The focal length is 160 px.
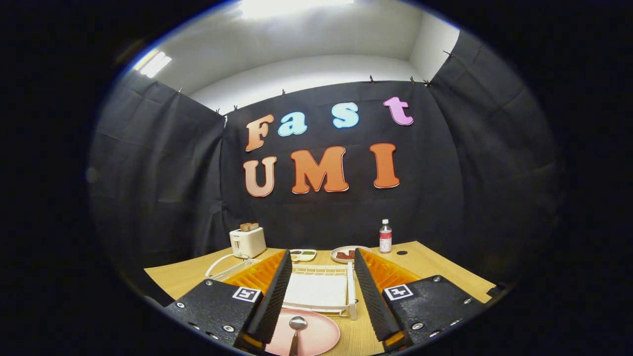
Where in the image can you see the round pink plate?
(321, 336)

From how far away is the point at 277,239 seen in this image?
0.96 m

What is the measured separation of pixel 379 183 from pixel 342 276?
61.2 cm

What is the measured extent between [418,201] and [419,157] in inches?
12.01

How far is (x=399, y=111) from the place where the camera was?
0.92m

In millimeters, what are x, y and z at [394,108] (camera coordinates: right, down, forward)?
(511, -610, 936)

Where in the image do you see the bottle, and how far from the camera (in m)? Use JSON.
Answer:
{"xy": [385, 238], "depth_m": 0.664}

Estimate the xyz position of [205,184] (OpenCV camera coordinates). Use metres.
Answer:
(-0.884, 0.002, 1.008)

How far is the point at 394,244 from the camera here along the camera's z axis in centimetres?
80.0

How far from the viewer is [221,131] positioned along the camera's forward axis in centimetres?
119.9

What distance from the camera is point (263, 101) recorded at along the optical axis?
1.21 meters

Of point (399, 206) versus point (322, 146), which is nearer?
point (399, 206)

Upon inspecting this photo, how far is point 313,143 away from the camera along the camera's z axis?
1012 millimetres

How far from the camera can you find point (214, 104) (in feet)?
4.88

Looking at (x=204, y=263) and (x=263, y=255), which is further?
(x=263, y=255)

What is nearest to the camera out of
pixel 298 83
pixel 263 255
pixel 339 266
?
pixel 339 266

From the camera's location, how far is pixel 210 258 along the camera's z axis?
587mm

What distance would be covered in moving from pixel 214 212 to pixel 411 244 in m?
1.32

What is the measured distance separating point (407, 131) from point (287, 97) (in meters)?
0.99
